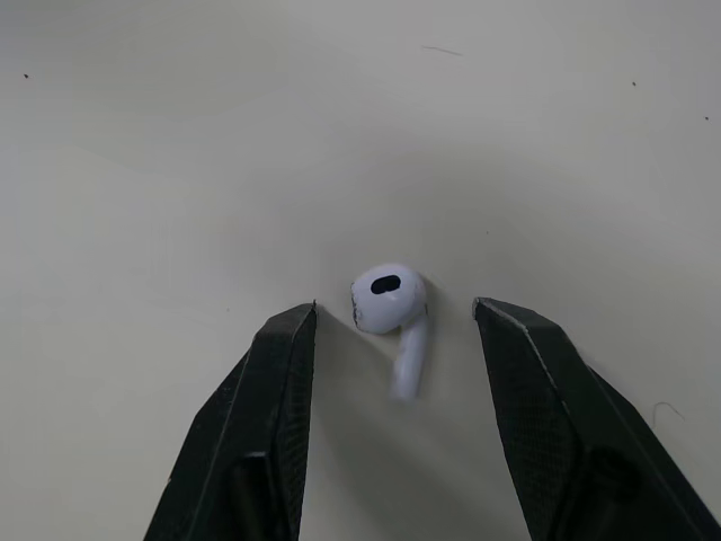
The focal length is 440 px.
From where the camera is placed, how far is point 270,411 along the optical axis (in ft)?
0.209

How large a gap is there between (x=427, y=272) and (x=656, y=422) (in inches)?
2.29

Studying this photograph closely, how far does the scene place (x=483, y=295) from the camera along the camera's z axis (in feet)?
0.332

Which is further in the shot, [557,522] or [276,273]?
[276,273]

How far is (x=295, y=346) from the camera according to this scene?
82 millimetres

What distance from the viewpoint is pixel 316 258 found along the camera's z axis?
103mm

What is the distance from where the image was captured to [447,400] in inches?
3.81

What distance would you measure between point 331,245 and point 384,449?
47mm

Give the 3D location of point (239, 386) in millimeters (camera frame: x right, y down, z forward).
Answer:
(-19, 18, 68)

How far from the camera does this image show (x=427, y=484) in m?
0.092

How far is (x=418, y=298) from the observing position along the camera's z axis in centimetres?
9.6

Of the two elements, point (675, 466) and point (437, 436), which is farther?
point (437, 436)

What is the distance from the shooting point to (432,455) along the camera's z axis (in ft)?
0.307

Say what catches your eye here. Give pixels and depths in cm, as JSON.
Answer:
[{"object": "loose earbud", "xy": [388, 299], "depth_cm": 9.5}]

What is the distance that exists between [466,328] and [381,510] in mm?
42

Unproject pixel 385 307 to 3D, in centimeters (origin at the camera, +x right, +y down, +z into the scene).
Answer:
(0.5, 0.7, 9.5)
